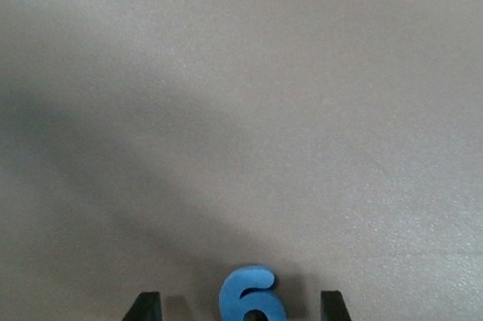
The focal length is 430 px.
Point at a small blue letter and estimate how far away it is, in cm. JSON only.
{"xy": [252, 311], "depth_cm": 16.8}
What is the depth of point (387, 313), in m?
0.170
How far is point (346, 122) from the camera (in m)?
0.176
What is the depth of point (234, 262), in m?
0.172
